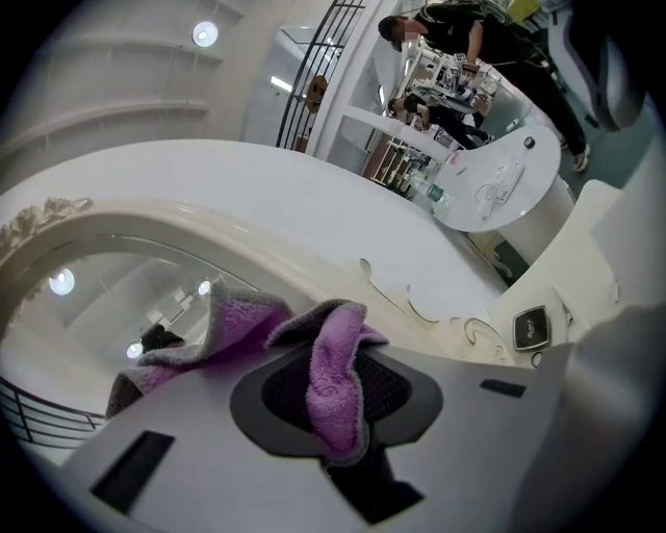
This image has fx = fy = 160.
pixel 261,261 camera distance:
12 cm.
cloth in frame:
Yep.
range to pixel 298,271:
12 cm.
